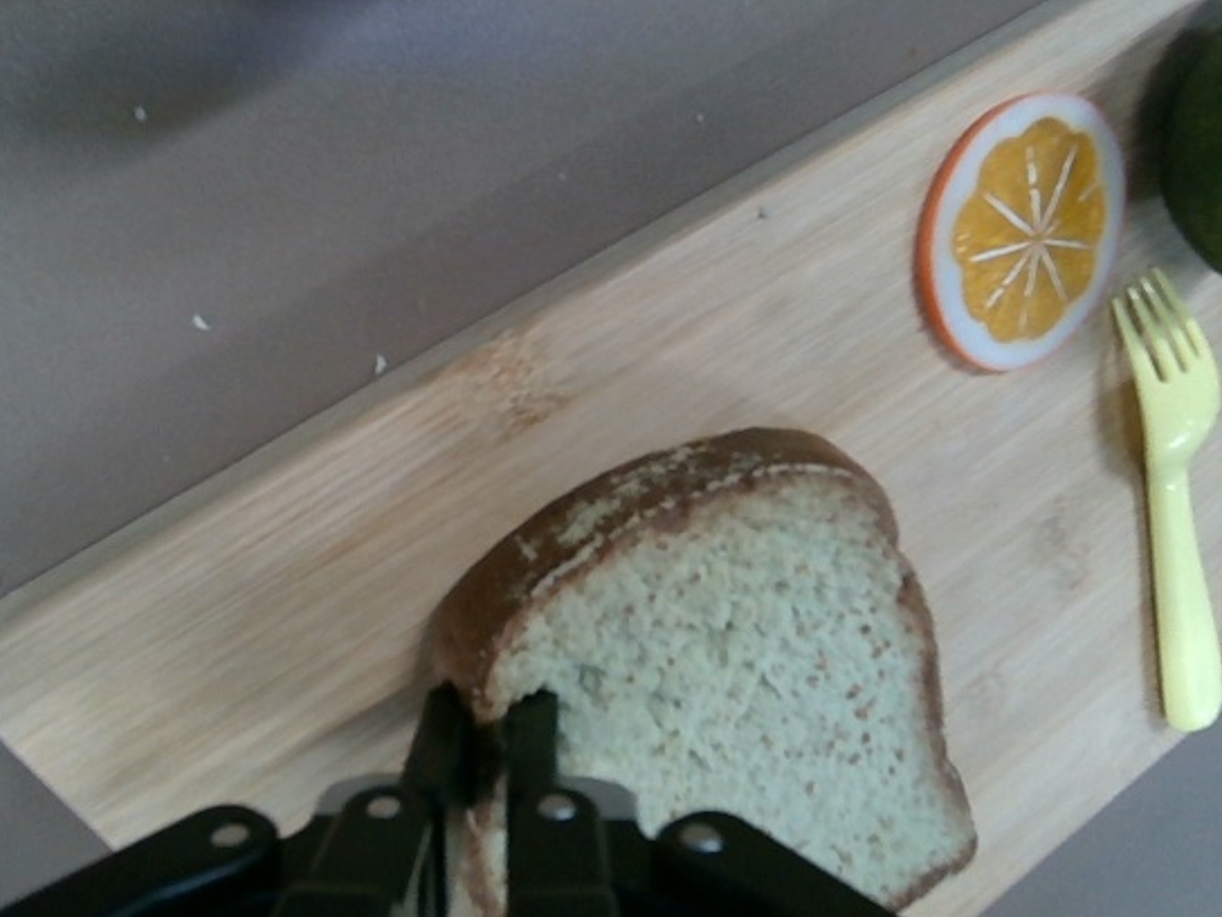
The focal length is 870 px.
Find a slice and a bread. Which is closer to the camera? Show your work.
Slice: at (1020, 232), depth: about 18.1 cm
Bread: at (715, 603), depth: about 15.7 cm
Depths: 15.7 < 18.1
Closer to the camera: bread
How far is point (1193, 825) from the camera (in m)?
0.326
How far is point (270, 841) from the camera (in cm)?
11.3
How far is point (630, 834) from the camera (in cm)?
11.8
